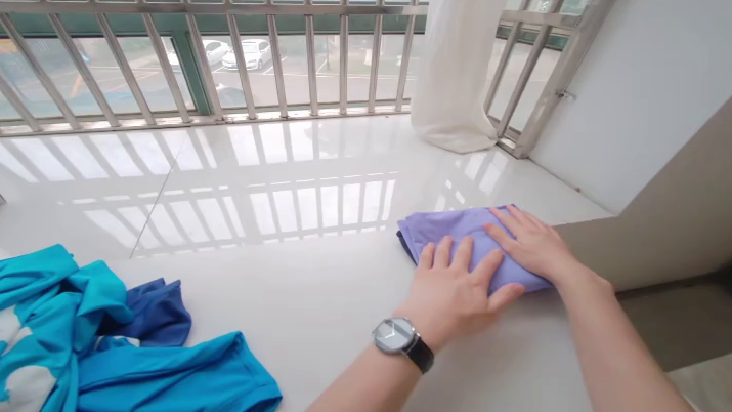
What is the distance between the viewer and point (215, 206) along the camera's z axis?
4.604 ft

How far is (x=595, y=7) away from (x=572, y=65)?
5.46 inches

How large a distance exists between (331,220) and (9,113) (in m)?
1.26

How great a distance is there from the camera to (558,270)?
0.41 meters

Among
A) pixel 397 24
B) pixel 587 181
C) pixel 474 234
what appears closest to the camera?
pixel 474 234

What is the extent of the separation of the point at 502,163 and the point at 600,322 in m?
0.67

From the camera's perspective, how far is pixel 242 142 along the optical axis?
1.08m

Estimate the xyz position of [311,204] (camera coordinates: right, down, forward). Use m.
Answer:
(-0.255, -0.012, 1.507)

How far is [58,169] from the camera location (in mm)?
1044

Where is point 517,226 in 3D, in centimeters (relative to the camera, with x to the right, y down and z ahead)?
(21.9, 3.5, 48.7)

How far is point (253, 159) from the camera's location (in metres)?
1.17

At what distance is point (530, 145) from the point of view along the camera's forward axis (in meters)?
0.82

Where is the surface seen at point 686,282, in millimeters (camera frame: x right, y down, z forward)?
(1081, 325, 1210)

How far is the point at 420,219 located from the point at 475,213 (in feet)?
0.32

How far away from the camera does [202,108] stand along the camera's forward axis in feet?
3.23

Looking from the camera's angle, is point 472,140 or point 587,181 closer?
point 587,181

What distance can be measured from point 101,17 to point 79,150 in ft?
1.97

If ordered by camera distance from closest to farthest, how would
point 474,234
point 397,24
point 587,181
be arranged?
point 474,234, point 587,181, point 397,24

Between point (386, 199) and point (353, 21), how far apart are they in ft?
3.21

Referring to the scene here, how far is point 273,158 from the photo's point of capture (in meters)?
1.18

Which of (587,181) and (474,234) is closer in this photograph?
(474,234)

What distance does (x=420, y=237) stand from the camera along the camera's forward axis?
0.48 m
